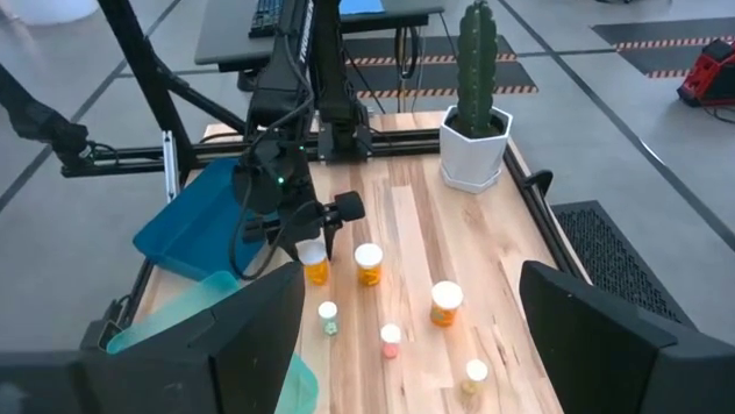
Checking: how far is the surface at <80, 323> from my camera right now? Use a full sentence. The surface at <80, 323> lies at roughly 1.54 m from the camera.
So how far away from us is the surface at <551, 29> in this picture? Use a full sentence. The distance from the camera to the surface at <551, 29> is 3.80 m.
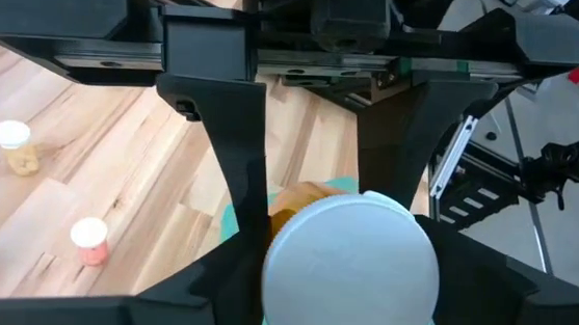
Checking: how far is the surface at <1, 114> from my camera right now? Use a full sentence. The surface at <1, 114> lies at roughly 0.39 m from the camera.
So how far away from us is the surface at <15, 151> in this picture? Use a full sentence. The distance from the camera to the surface at <15, 151> is 0.33 m.
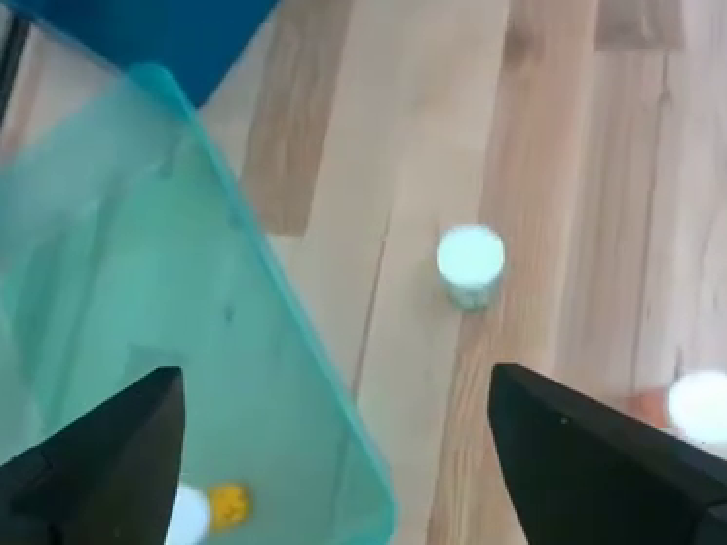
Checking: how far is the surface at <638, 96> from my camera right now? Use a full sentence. The surface at <638, 96> lies at roughly 0.34 m from the camera.
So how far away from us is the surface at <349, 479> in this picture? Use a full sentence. The distance from the camera to the surface at <349, 479> is 0.31 m.
